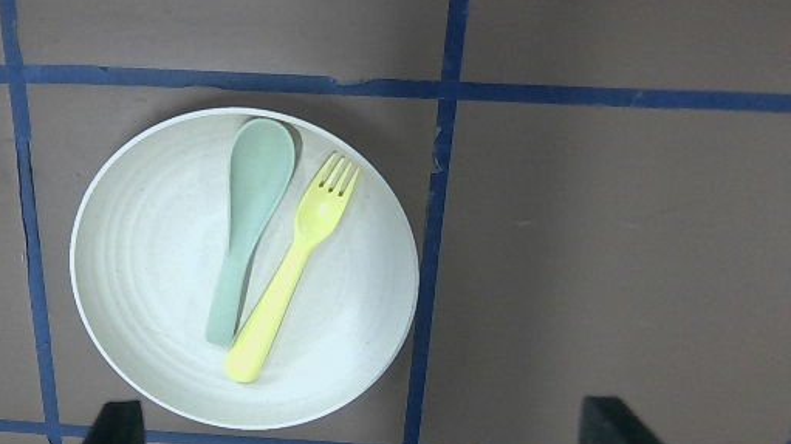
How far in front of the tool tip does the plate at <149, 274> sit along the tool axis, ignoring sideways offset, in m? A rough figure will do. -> Roughly 0.27 m ahead of the tips.
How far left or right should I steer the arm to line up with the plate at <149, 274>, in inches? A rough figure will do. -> 4 in to the left, more or less.
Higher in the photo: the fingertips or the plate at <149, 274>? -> The plate at <149, 274> is higher in the photo.
